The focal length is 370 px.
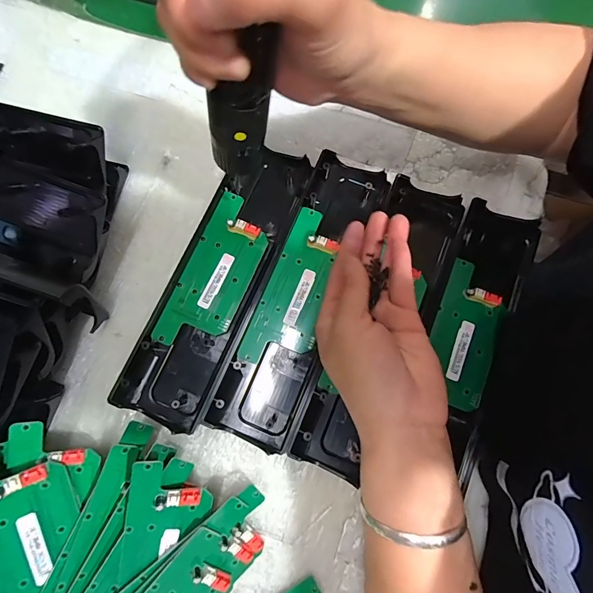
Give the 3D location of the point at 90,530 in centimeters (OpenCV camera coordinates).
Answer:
(-14.0, 15.8, 25.5)

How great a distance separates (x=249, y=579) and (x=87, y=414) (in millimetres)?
176

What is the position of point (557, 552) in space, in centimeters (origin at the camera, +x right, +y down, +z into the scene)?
(11.7, 11.5, 16.8)

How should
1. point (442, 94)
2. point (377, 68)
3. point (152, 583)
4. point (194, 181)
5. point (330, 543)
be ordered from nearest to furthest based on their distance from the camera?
point (377, 68) < point (442, 94) < point (152, 583) < point (330, 543) < point (194, 181)

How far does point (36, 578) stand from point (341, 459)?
215 mm

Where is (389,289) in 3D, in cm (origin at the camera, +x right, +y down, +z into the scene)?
(6.3, -0.5, 24.9)

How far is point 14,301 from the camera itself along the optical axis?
23.6 centimetres

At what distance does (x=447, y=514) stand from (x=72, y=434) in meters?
0.276

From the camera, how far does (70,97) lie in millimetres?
349

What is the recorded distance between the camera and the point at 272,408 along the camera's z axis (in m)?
0.295

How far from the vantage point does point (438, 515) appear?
19.5cm

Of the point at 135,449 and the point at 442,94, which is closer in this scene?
the point at 442,94

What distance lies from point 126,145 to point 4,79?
0.145 meters

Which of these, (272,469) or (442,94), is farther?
(272,469)

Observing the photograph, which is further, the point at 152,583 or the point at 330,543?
the point at 330,543

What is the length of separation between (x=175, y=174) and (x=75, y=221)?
0.099 metres

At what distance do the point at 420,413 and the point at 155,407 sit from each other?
0.667ft

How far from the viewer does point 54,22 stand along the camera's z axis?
364mm

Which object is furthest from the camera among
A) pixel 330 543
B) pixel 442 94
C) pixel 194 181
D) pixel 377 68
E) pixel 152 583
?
pixel 194 181

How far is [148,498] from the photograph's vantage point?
0.252 m

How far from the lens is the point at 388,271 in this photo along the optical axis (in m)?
0.253

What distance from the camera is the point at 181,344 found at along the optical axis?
30.5 centimetres

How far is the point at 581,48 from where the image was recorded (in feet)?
0.748
